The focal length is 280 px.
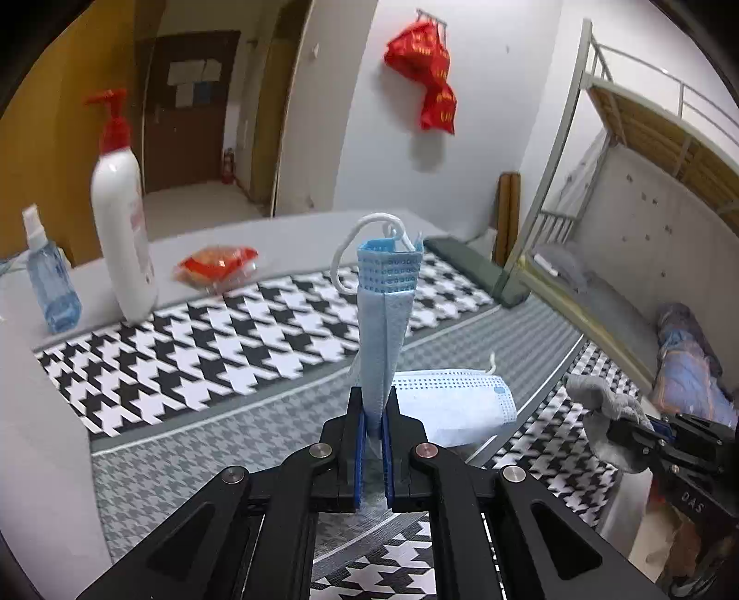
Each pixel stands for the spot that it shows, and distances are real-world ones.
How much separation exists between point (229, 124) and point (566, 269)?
12.070 ft

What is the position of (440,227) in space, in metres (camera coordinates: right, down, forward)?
(0.461, -0.628, 1.789)

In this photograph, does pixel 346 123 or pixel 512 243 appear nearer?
pixel 346 123

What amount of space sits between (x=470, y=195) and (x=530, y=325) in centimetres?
174.3

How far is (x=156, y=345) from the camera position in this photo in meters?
0.183

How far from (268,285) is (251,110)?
2875 millimetres

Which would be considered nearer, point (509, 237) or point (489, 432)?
point (489, 432)

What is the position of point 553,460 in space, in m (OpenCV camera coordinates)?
(0.145, 0.112, 0.174)

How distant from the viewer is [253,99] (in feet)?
6.343

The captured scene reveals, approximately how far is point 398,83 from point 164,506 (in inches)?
58.63

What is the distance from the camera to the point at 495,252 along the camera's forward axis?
208.0 cm

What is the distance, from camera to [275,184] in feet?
5.859

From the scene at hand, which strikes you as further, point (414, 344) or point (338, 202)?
point (338, 202)

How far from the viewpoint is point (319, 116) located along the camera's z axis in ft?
3.805

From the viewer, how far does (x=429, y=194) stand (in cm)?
154.0

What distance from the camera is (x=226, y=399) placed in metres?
0.169

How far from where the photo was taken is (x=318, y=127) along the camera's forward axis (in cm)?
120.1
